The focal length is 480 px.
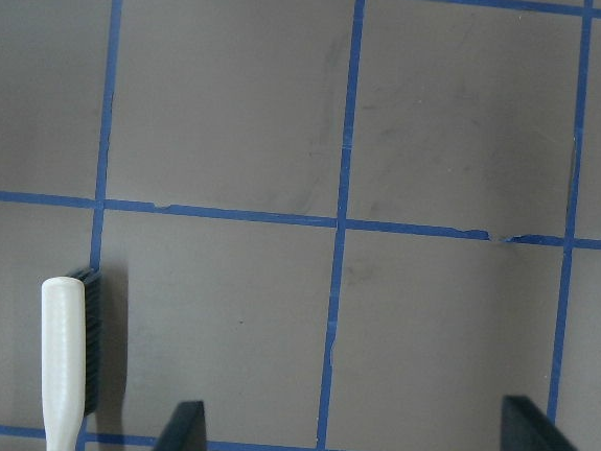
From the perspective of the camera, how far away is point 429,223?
1.614 ft

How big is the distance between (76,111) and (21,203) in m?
0.108

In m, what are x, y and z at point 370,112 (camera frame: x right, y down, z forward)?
(0.071, -0.116, 0.491)

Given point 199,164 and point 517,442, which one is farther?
point 199,164

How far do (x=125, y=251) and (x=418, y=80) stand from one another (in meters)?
0.344

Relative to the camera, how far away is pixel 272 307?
494 millimetres

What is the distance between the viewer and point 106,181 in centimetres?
49.4

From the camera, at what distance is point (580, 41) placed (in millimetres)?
489

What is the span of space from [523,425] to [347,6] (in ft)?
1.496

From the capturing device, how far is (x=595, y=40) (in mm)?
488

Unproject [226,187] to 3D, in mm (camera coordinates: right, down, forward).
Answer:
(-75, -39, 493)

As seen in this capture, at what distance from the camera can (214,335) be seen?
0.495 m

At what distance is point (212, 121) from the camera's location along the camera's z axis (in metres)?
0.493

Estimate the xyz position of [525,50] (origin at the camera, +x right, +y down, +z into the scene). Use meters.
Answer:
(0.231, -0.180, 0.489)

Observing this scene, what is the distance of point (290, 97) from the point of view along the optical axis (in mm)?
492

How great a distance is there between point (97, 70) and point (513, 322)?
49.5 centimetres

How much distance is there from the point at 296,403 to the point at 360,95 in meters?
0.322

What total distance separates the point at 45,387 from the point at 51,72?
12.02 inches

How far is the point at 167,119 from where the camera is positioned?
0.493 m

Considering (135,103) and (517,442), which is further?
(135,103)

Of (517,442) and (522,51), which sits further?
(522,51)
